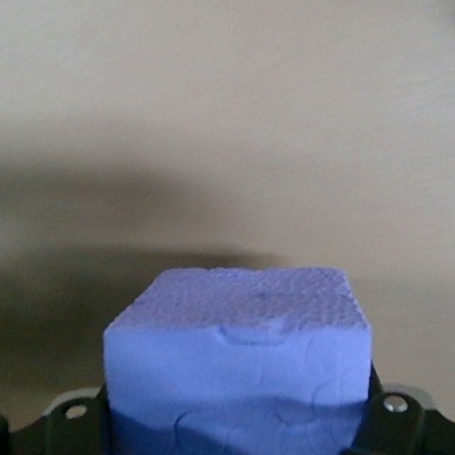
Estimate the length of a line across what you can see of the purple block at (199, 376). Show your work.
Physical span ≈ 5.5 cm
Opposite edges: (106, 376), (368, 376)
Span in the image = 368 - 106 = 262 px
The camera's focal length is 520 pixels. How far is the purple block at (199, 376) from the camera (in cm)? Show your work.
Distance from the camera = focal length * physical span / span in the image = 520 * 5.5 / 262 = 10.9 cm
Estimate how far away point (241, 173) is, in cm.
22.1
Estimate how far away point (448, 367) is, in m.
0.22
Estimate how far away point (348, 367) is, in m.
0.11
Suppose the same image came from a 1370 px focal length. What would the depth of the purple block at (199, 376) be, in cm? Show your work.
Distance from the camera = focal length * physical span / span in the image = 1370 * 5.5 / 262 = 28.8 cm
